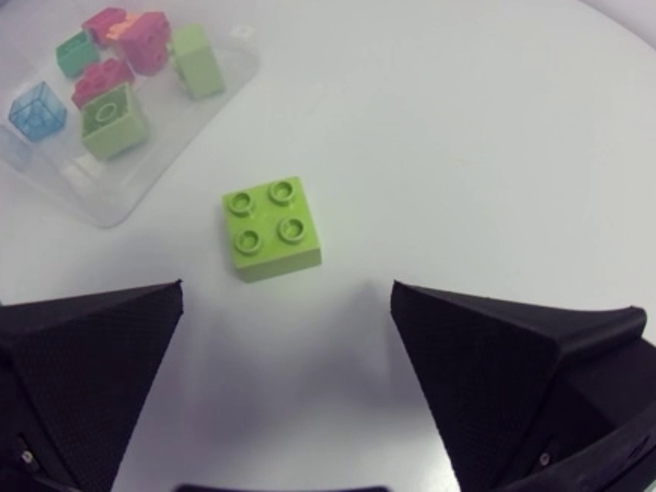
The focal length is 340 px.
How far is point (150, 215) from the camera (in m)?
0.16
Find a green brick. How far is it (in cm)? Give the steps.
Location: (272, 236)
Edges: (259, 185), (281, 273)
Apparent size = sqrt((281 - 259)^2 + (273 - 185)^2) = 91 px
Physical size: about 3.5 cm
Distance from the camera = focal length * physical size / apparent size = 340 * 3.5 / 91 = 13.1 cm
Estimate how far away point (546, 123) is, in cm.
15.7
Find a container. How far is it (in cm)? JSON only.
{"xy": [30, 47], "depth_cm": 24.8}
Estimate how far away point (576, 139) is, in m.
0.15
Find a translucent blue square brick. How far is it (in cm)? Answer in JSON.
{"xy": [38, 112], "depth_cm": 18.4}
